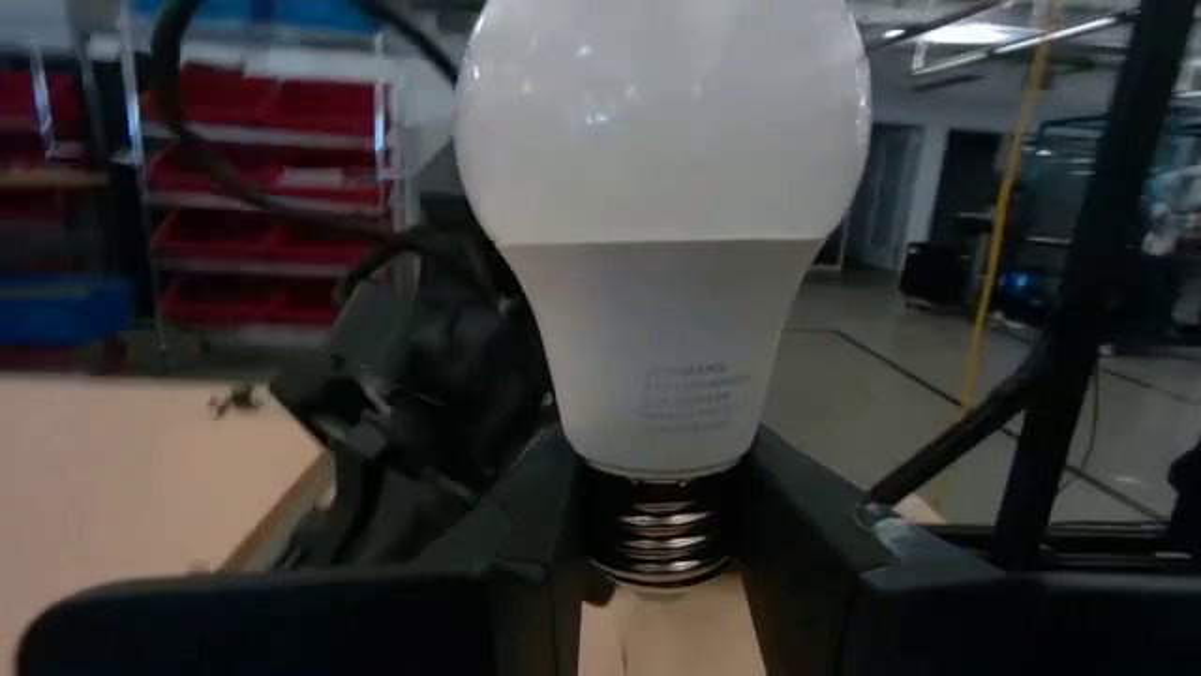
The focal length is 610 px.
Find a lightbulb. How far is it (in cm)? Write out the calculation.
Location: (657, 226)
Opposite edges: (494, 241), (824, 241)
Apparent size = 824 - 494 = 330 px
True size ≈ 4.2 cm
Depth = focal length · true size / apparent size = 610 · 4.2 / 330 = 7.8 cm
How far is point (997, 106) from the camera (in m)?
4.930
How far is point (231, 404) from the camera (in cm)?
92.8
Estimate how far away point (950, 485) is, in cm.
252.0
